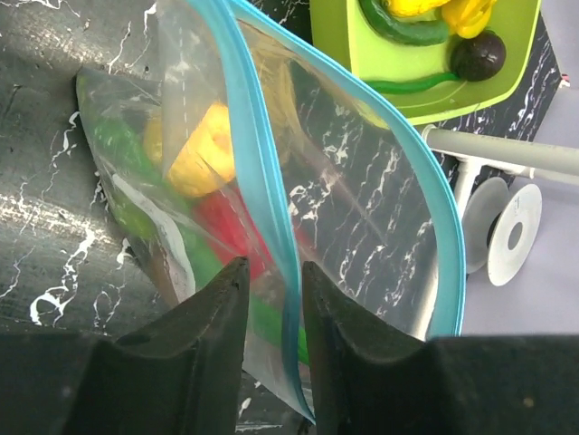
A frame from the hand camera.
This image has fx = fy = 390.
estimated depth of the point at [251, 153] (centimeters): 13
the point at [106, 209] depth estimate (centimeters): 32
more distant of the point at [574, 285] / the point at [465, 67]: point at [574, 285]
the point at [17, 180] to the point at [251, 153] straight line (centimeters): 24
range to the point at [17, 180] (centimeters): 28
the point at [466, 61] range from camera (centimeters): 53
